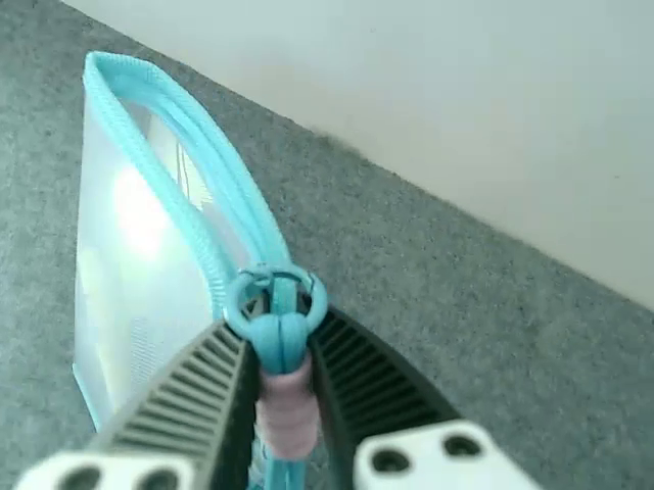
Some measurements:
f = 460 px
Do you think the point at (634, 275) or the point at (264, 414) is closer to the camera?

point at (264, 414)

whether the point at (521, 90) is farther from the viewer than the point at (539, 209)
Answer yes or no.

No

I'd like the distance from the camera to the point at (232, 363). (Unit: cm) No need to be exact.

10

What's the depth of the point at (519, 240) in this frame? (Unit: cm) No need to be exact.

47

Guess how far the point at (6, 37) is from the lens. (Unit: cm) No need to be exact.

35

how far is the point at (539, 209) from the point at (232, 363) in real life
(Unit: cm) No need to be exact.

46

